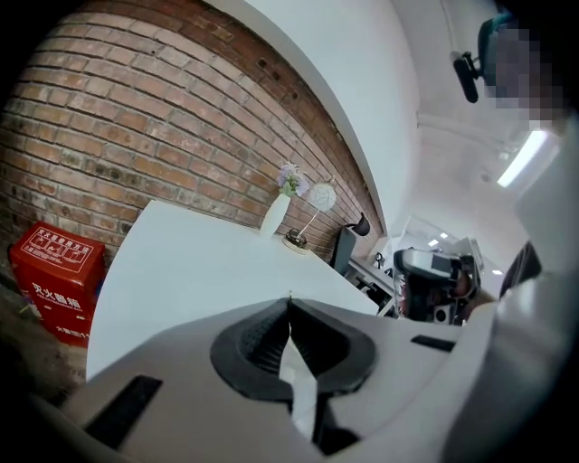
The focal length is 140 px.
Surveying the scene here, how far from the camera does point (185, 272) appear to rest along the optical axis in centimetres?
22.8

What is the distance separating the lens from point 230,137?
415 mm

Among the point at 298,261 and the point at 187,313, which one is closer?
the point at 187,313

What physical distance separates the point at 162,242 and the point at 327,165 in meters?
0.856

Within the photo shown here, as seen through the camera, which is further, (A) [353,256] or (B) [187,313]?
(A) [353,256]

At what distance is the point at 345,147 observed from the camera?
2.557 feet

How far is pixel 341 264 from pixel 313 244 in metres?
0.353

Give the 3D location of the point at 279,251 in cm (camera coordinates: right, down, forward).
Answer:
(-4.5, 8.7, 56.9)

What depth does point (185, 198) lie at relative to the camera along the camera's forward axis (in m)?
0.421

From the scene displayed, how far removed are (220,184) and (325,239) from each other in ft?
3.083

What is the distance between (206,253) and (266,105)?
57.5 centimetres

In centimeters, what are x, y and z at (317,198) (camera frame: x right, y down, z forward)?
(12.2, -14.6, 59.4)

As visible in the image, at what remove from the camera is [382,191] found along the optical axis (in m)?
1.143

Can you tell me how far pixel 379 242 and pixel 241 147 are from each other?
307.1 cm

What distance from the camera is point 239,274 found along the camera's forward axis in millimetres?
319

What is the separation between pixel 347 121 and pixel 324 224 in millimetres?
713

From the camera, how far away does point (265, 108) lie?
1.390 ft

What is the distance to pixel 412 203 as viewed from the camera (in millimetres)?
2324

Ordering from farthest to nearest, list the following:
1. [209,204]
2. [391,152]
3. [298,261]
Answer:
[391,152]
[298,261]
[209,204]

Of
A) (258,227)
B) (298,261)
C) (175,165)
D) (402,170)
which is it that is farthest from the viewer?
(402,170)

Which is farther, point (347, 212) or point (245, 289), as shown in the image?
point (347, 212)

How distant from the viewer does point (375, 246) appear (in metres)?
2.635

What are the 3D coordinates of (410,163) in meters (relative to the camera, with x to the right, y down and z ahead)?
(1.744, -0.986, 1.475)
